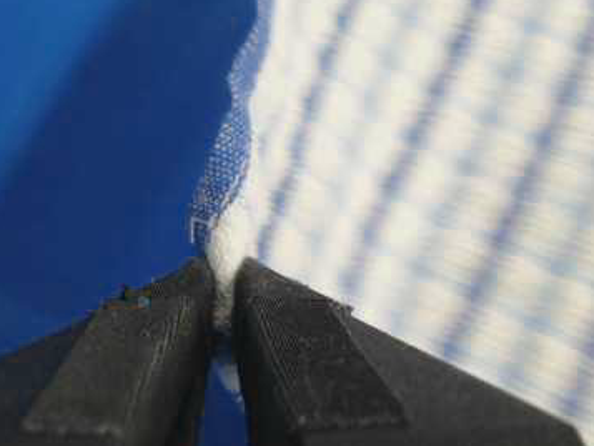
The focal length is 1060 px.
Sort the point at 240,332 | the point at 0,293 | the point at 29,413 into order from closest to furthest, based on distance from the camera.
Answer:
1. the point at 29,413
2. the point at 240,332
3. the point at 0,293

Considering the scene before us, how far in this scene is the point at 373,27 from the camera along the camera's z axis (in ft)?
0.812

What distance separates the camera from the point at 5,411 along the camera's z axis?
0.095m

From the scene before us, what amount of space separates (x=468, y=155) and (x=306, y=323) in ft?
0.398

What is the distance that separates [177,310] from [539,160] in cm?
13.1

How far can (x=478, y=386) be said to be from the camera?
4.17 inches

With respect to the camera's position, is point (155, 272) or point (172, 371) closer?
point (172, 371)

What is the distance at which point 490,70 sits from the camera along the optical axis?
0.247 metres

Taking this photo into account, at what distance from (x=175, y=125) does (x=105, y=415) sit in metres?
0.145

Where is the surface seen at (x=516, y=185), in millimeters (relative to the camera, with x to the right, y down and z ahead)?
(48, -8, 236)

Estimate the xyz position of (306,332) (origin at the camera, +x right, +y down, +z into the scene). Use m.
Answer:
(0.001, 0.013, 0.123)

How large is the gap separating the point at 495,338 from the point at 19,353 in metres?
0.131

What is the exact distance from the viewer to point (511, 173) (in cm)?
23.7

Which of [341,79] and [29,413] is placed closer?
[29,413]

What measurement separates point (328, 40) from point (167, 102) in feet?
0.130

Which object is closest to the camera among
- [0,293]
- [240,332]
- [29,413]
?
[29,413]

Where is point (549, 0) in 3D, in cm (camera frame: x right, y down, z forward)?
(5.9, -5.2, 25.5)

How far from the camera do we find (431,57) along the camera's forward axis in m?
0.246

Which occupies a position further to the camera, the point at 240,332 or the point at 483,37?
the point at 483,37

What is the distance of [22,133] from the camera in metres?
0.231

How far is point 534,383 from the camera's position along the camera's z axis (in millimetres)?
220

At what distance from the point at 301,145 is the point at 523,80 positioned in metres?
0.054

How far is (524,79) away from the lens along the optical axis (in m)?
0.247
